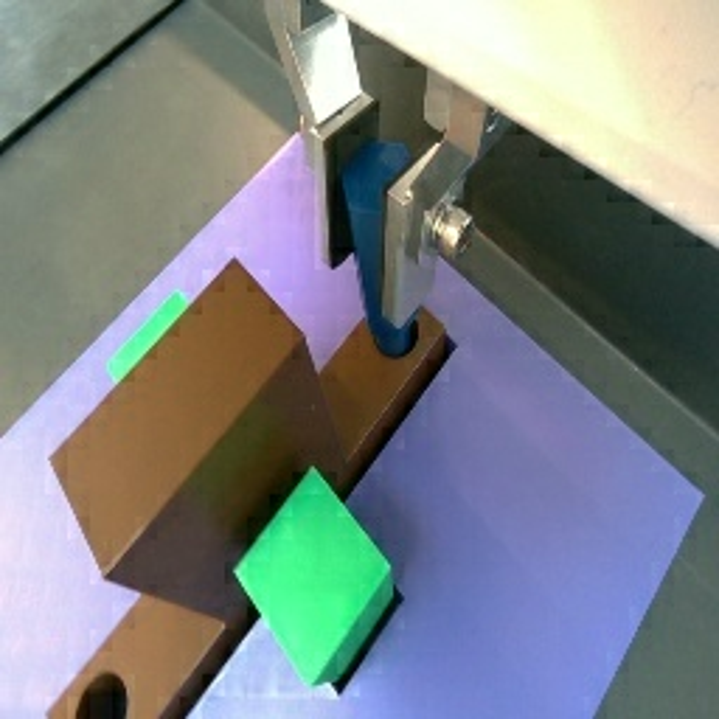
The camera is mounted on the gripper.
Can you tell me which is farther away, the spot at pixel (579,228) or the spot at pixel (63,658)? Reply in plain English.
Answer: My answer is the spot at pixel (579,228).
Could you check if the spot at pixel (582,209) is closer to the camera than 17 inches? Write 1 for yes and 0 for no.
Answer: 1
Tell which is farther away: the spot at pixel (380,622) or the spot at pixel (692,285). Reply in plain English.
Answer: That's the spot at pixel (692,285).
